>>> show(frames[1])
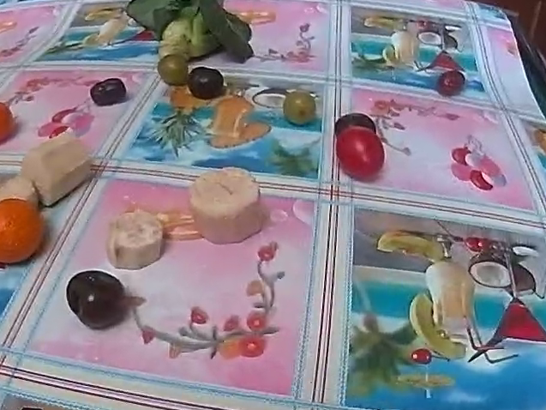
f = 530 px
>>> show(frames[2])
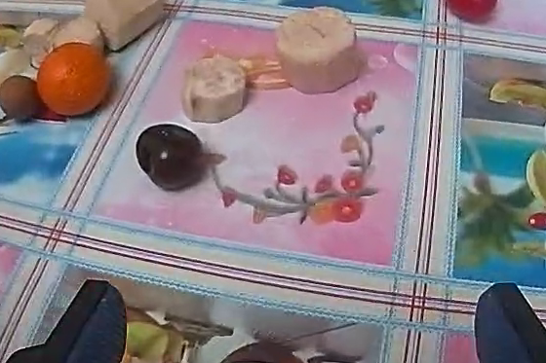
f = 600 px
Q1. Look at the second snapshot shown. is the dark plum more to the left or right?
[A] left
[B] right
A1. [A]

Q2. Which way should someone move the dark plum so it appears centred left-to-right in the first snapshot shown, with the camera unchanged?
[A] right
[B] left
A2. [A]

